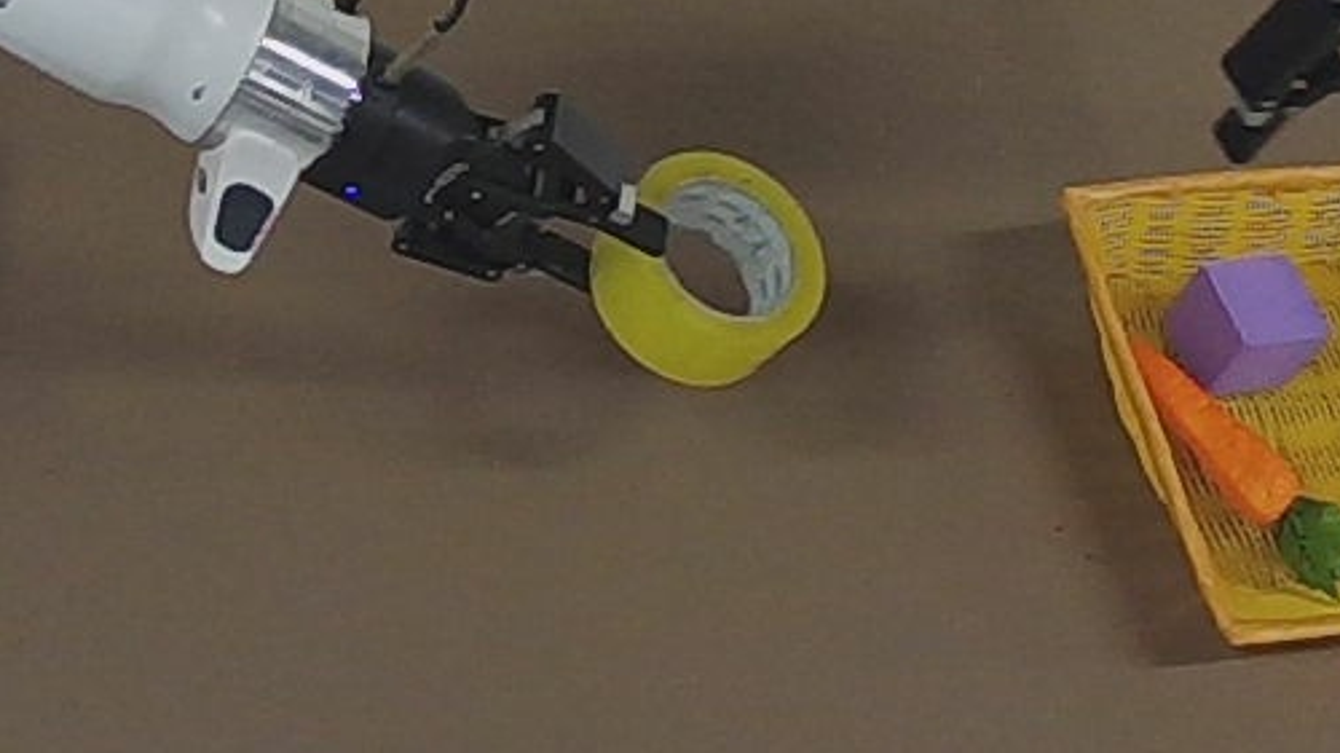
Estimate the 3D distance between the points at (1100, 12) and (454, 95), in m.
0.641
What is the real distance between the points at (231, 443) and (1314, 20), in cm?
63.8
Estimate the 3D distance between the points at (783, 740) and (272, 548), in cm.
31.0
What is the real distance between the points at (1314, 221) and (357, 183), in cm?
66.4
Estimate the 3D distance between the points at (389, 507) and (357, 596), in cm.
5.8
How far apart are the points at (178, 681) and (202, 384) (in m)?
0.192
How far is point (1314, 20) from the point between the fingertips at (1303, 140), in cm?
11.4
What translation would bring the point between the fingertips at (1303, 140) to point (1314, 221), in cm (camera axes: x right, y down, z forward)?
15.6, 2.7, 32.8
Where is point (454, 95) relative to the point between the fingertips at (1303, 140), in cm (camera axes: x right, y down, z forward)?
-38.3, -2.3, 2.4
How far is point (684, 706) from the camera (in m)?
0.905
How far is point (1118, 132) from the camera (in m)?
1.146
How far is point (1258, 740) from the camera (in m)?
0.898
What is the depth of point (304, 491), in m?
0.978
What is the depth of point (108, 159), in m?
1.121
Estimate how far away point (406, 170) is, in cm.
74.4
